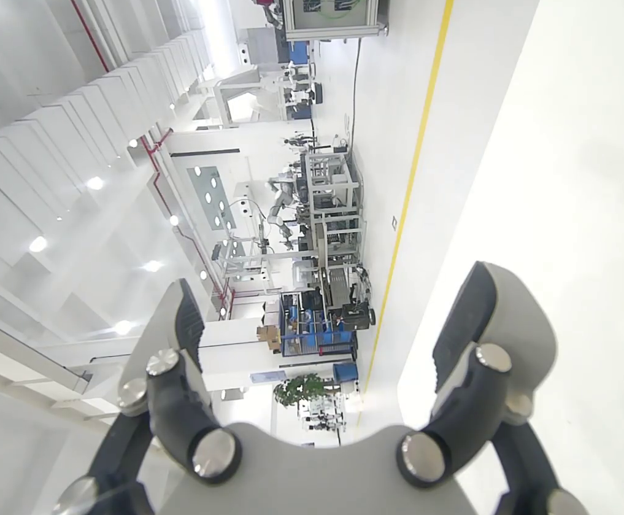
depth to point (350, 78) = 4.00 meters
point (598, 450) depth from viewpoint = 0.21 meters
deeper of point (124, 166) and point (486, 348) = point (124, 166)
